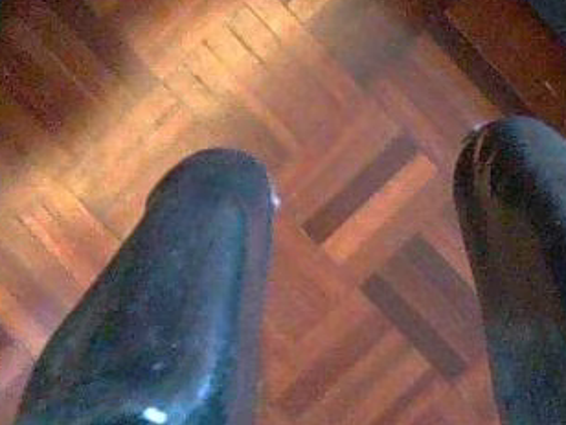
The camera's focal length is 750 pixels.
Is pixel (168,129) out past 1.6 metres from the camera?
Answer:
No.
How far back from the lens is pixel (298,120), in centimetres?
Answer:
65.7 centimetres.
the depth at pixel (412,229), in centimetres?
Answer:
65.7 centimetres.
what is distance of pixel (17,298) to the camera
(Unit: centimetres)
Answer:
65.5 centimetres.
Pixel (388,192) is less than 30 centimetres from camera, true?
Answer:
No.
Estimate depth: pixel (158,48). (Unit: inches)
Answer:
25.9 inches.
